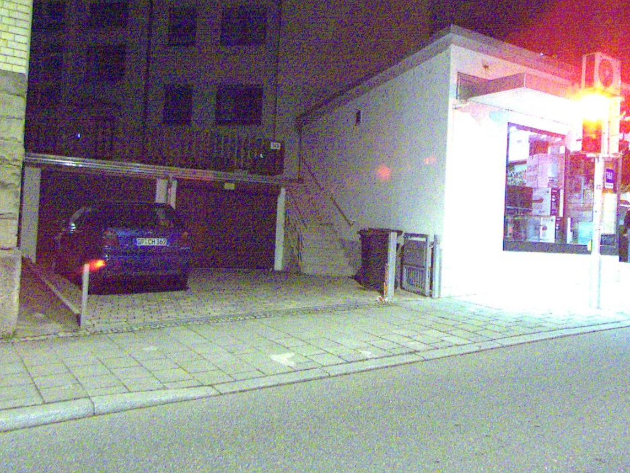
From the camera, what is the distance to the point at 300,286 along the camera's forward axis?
939cm

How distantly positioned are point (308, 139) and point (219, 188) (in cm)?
371

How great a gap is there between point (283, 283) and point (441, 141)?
355cm

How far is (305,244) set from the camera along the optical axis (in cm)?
1276

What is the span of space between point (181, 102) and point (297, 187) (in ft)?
29.6

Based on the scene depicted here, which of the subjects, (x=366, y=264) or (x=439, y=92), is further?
(x=366, y=264)

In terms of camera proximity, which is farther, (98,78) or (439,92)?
(98,78)

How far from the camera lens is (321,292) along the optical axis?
8.70 m

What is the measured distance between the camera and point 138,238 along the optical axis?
7881 mm

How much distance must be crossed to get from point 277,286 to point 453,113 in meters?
4.04

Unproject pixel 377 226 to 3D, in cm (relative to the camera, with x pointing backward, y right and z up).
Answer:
(-1003, 113, 18)

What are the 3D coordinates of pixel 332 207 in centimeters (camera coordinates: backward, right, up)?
(-1373, 41, 69)

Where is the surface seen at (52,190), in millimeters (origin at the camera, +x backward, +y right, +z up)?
(-11487, -5797, 978)

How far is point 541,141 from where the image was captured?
1143cm

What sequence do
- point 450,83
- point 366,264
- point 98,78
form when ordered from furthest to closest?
point 98,78
point 366,264
point 450,83

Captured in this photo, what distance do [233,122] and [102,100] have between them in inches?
182

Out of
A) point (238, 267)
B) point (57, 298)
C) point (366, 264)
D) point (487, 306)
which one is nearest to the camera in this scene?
point (57, 298)

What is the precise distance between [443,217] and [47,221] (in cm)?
835

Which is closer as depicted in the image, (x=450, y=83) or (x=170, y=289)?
(x=170, y=289)

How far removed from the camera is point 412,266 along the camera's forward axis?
32.4 feet

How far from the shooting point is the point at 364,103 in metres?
12.1

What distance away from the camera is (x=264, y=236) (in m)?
13.7

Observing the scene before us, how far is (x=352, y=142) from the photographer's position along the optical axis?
1268 centimetres
